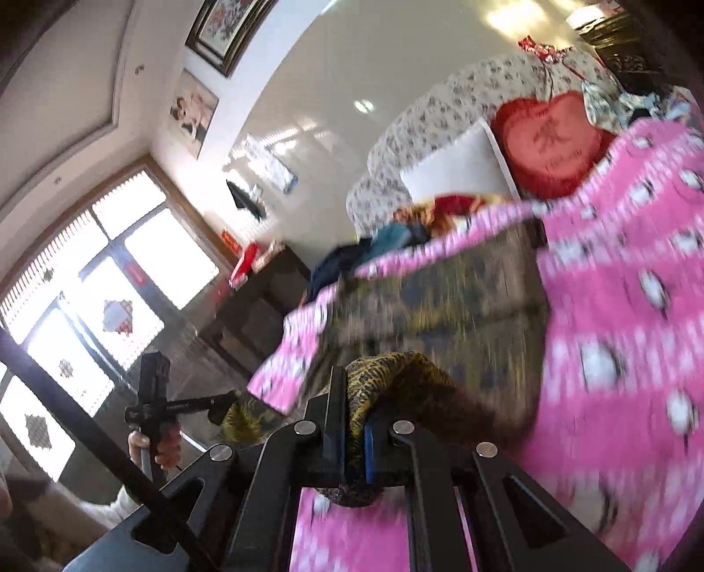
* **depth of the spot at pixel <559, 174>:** 0.482 metres
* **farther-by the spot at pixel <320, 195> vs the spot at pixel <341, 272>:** 0.800 metres
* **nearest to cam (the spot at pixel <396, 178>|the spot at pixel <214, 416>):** the spot at pixel <214, 416>
